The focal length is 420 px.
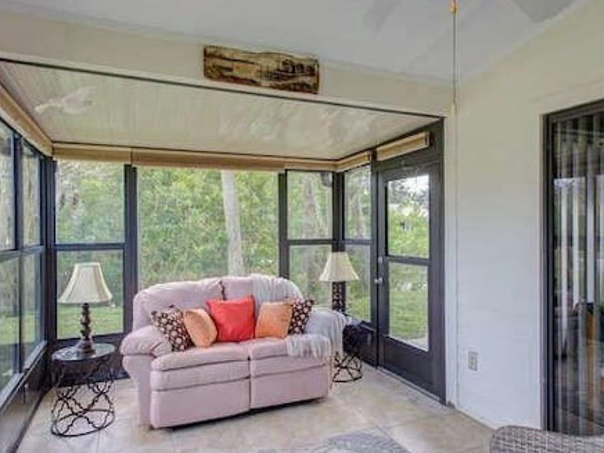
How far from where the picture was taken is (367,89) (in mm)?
2981

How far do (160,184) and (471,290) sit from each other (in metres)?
3.29

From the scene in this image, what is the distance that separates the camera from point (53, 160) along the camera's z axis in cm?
412

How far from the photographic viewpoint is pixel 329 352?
11.6 ft

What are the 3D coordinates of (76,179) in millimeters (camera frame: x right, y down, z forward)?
(-2242, -466, 4233)

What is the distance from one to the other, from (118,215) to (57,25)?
7.96ft

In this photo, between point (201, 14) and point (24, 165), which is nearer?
point (201, 14)

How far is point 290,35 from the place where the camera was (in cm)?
254

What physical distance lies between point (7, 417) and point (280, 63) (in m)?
2.80

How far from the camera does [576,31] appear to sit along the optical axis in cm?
247

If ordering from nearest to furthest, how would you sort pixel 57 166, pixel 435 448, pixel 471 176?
pixel 435 448, pixel 471 176, pixel 57 166

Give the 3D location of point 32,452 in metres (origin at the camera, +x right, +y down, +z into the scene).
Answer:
(-1.78, 1.49, 2.77)

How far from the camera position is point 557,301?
8.63 ft

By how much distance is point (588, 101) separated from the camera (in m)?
2.43

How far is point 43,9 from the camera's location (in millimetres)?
2165

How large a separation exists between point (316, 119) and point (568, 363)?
252 cm

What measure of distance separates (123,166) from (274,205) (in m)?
1.71

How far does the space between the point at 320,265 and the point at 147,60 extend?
11.1 feet

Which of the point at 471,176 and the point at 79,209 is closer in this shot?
the point at 471,176

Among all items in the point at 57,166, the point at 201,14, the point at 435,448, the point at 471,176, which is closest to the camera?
the point at 201,14

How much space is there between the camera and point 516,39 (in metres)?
2.74

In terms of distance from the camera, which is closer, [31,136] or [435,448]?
[435,448]

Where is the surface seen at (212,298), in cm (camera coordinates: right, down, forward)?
(-81, 66, 382)
